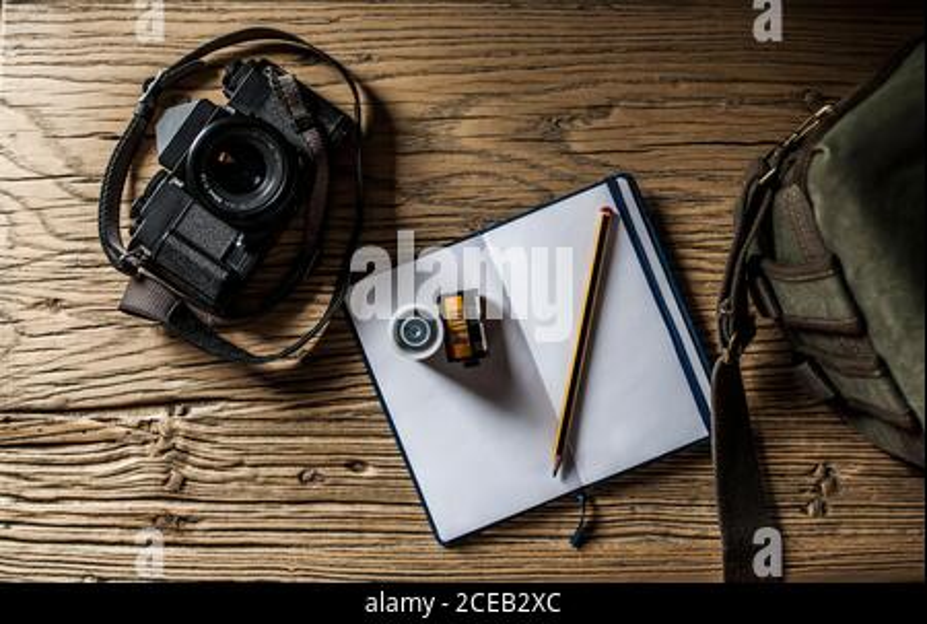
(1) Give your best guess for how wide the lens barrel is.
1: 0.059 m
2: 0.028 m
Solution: 1: 0.059 m
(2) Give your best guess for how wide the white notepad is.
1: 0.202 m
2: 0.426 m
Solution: 1: 0.202 m
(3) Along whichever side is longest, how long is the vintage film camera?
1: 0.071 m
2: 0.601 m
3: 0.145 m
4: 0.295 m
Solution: 3: 0.145 m
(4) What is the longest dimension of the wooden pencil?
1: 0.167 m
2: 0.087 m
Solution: 1: 0.167 m
